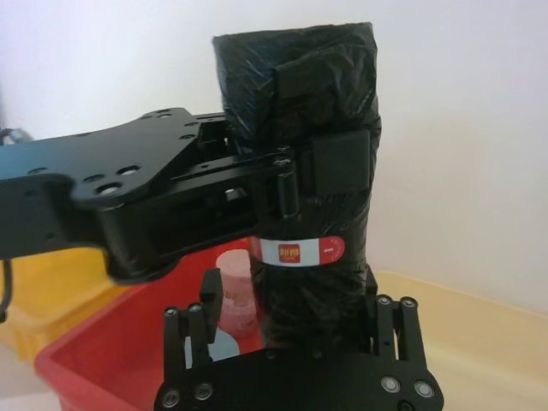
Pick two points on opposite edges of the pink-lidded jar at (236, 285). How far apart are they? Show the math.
Real span ≈ 9.1 cm
Edges: (235, 250), (238, 336)
Span in pixels = √((238 − 235)² + (336 − 250)²) = 86 px
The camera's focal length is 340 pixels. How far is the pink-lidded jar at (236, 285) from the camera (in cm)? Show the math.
Distance from the camera = focal length × real span ÷ span in pixels = 340 × 9.1 ÷ 86 = 36.0 cm
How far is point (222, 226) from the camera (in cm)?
10.5
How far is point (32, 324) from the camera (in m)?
0.264
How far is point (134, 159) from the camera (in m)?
0.107
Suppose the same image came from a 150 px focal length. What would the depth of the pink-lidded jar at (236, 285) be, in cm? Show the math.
Distance from the camera = focal length × real span ÷ span in pixels = 150 × 9.1 ÷ 86 = 15.9 cm
